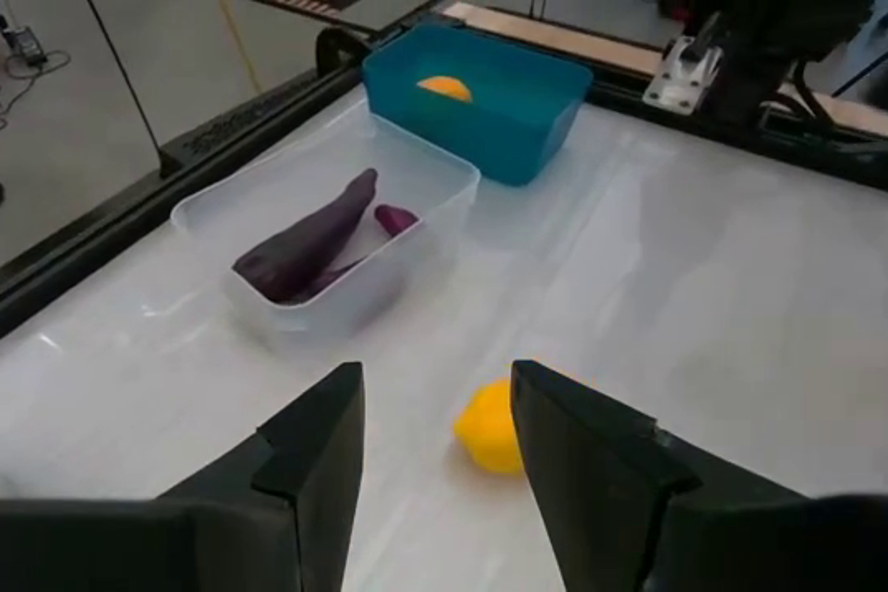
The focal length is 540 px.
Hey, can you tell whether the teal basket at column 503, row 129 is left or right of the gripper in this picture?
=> right
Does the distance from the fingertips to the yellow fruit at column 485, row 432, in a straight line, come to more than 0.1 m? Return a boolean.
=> true
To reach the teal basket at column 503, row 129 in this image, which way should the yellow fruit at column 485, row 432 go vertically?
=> up
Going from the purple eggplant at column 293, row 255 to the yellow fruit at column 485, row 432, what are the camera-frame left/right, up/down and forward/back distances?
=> right: 0.112 m / down: 0.098 m / back: 0.073 m
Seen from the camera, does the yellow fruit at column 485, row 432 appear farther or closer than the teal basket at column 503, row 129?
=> closer
